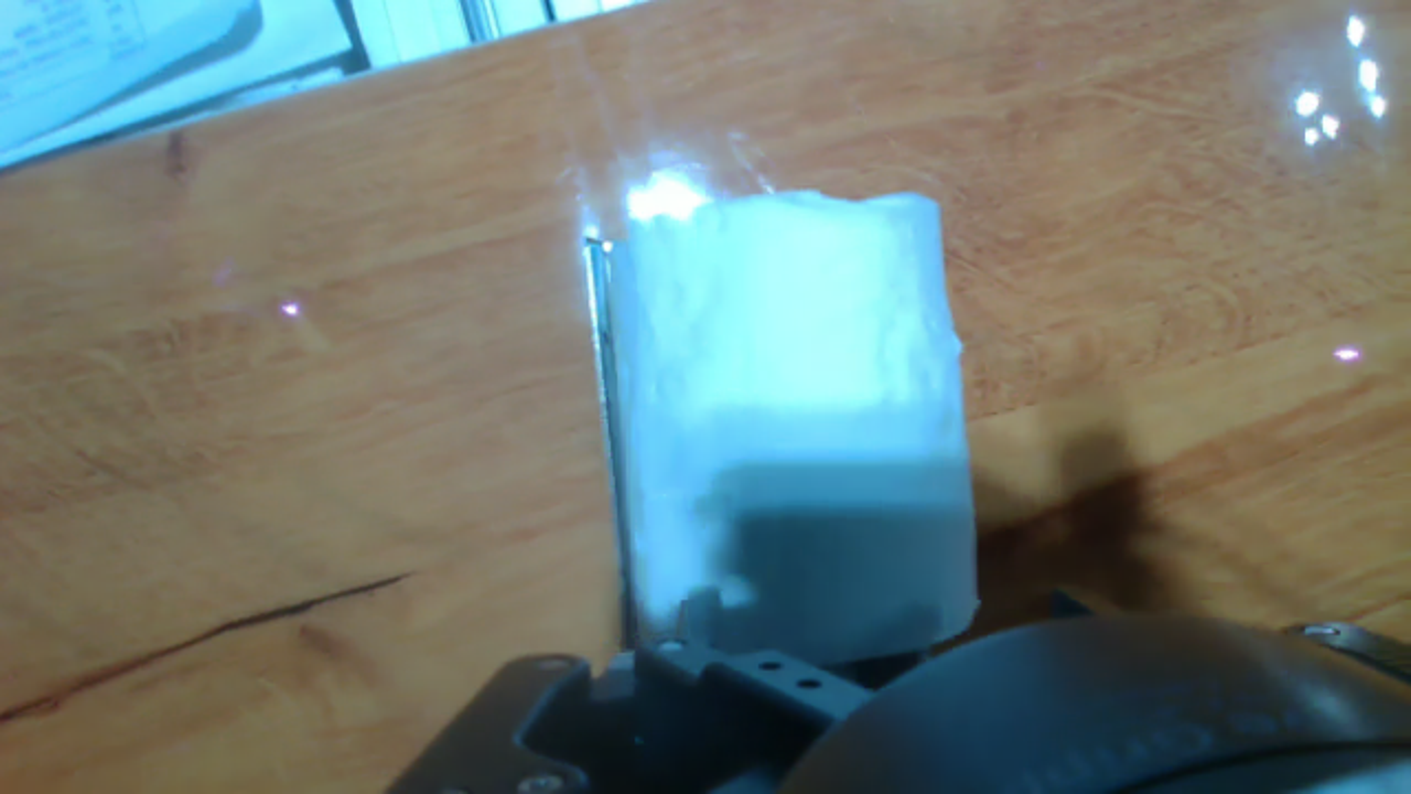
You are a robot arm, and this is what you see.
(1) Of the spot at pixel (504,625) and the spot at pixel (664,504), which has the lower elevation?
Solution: the spot at pixel (504,625)
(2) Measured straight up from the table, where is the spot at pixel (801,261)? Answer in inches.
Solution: 4.3 inches
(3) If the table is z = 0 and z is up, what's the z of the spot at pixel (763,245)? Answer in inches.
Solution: 4.3 inches
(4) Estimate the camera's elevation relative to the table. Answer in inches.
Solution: 13.4 inches
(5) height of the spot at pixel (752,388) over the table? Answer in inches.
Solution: 4.3 inches
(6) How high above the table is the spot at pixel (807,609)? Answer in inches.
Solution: 4.5 inches
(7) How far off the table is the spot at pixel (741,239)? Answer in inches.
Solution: 4.3 inches
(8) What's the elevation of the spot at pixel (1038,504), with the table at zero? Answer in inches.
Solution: 0.0 inches
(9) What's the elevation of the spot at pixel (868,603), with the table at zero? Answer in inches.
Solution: 4.4 inches
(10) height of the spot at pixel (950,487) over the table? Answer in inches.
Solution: 3.8 inches
